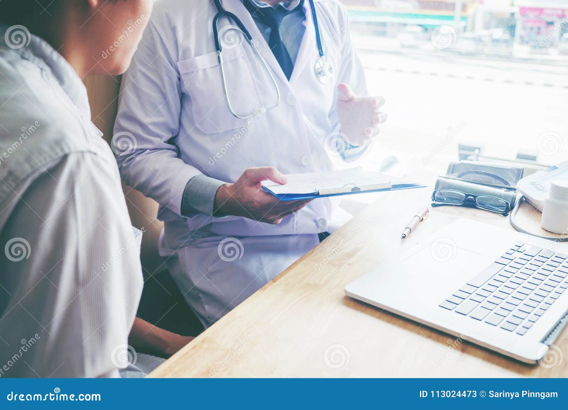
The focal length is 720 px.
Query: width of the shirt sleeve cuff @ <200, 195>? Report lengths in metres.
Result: Looks like 0.088m.
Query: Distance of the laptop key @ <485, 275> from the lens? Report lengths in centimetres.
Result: Around 108.0cm.
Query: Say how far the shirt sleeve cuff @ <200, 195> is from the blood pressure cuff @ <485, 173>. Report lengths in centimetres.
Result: About 56.6cm, straight-line.
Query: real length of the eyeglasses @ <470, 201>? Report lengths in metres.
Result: It's 0.149m long.
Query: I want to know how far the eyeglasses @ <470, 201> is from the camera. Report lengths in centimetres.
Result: 135.4cm from the camera.
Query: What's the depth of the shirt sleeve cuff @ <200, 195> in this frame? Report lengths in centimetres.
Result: About 134.3cm from the camera.
